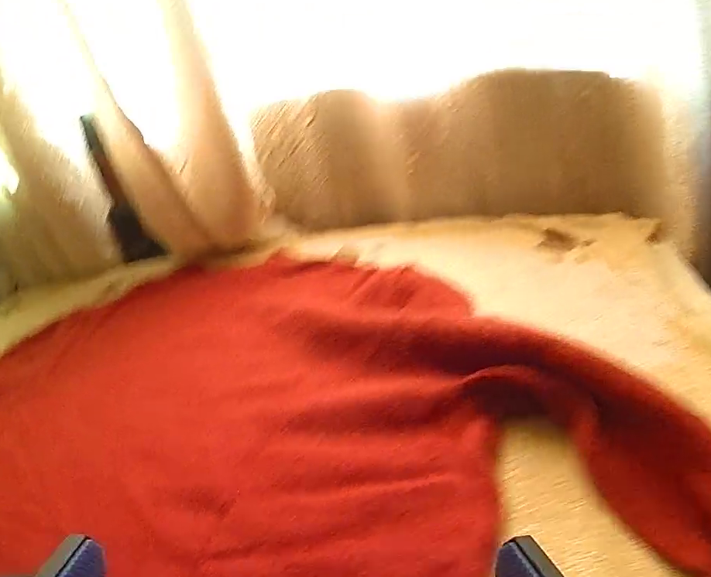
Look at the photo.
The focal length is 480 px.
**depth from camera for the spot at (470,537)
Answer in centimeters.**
17.4 centimeters

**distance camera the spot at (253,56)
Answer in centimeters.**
47.5 centimeters

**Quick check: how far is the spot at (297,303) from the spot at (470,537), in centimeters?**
23.9 centimeters

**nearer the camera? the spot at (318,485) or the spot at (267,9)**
the spot at (318,485)

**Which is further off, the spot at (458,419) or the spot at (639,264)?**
the spot at (639,264)

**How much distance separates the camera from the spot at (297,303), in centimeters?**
37.5 centimeters

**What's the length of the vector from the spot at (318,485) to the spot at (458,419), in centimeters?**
7.9 centimeters

